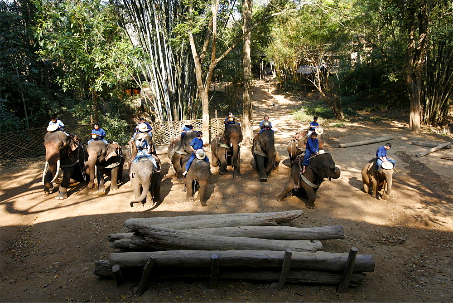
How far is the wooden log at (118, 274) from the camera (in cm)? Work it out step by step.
Edge pixels: (114, 264), (120, 285)
Real span ≈ 29.0 cm
Span in the image = √((120 − 114)² + (285 − 264)²) = 22 px
Focal length ≈ 280 px
Distance from the camera = focal length × real span ÷ span in the image = 280 × 29.0 ÷ 22 = 369.1 cm
